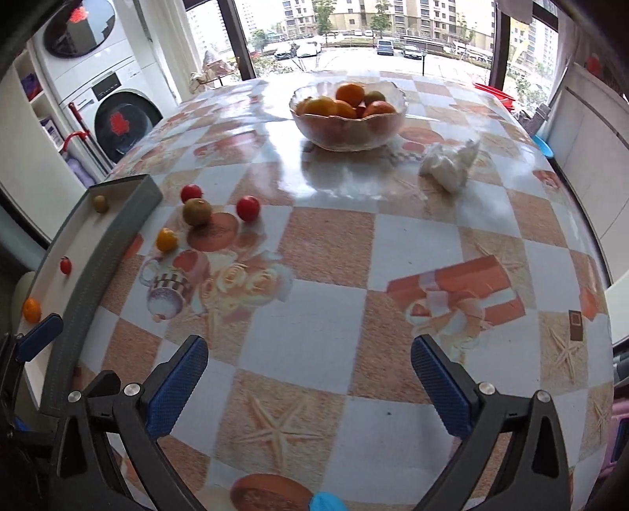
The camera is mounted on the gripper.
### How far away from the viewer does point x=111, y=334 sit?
0.156 m.

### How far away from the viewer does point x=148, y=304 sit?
0.165 m.

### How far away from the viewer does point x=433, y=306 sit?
0.131 m.

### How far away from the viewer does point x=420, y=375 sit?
0.097 m.

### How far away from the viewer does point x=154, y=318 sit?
0.158 m.

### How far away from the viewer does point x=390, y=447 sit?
0.096 m.

